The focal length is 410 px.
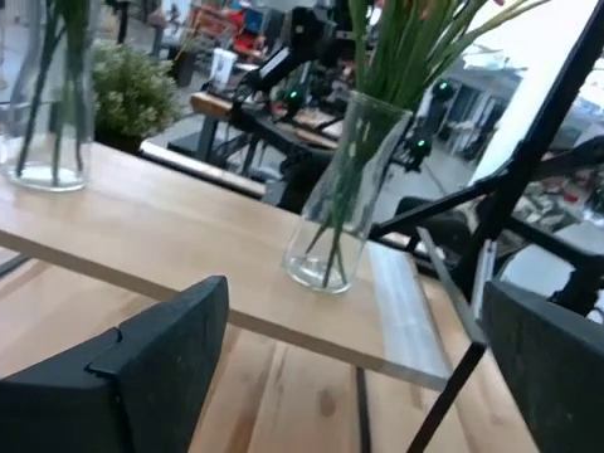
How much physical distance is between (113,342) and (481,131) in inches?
171.75

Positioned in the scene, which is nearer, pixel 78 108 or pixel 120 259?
pixel 120 259

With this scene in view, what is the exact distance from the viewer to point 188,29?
466.2cm

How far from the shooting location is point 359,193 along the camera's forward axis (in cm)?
29.6

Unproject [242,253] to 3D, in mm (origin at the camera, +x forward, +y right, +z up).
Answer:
(326, -47, -21)

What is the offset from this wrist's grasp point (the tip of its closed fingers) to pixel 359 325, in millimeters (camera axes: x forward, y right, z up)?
(175, 24, -49)

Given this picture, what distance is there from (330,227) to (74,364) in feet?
0.818

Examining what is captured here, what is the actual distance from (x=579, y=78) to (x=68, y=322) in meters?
0.758

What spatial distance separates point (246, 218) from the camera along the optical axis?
387 millimetres

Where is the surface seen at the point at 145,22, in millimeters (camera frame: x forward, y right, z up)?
(4691, -1760, 2310)

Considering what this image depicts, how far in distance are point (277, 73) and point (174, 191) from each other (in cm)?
53.4

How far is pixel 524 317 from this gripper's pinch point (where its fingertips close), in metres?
0.039

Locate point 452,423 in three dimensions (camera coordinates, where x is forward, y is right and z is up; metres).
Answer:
(0.436, 0.166, -0.217)

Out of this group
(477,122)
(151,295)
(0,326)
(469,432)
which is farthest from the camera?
(477,122)

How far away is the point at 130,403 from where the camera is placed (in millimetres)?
63

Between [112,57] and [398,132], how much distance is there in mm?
533

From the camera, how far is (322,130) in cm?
196.8

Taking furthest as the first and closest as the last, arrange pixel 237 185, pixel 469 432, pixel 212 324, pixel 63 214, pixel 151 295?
pixel 237 185, pixel 469 432, pixel 63 214, pixel 151 295, pixel 212 324

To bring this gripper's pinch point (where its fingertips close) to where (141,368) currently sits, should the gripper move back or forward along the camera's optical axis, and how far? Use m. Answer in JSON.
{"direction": "back", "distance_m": 0.043}

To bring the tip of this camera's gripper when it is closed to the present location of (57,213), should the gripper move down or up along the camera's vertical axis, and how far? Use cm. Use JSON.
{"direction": "up", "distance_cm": 2.9}

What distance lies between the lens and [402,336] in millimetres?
286

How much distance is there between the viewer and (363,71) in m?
0.281

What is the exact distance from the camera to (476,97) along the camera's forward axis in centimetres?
385.5

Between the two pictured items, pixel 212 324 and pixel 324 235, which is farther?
pixel 324 235

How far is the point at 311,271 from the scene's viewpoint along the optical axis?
310mm

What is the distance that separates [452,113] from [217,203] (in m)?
4.014

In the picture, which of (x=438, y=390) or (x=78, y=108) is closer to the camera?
(x=438, y=390)
